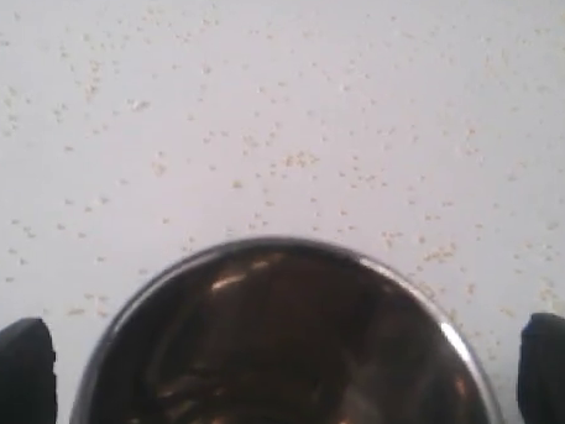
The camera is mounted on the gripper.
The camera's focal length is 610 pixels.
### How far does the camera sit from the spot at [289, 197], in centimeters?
23.1 cm

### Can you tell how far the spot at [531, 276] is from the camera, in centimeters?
22.2 cm

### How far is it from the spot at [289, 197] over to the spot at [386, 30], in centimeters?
13.9 cm

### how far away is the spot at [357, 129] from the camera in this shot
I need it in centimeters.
26.4 cm

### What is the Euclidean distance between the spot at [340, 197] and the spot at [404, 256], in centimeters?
3.4 cm

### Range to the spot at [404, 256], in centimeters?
22.0 cm

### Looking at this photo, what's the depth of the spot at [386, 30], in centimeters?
32.3 cm

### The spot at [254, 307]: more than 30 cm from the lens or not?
no

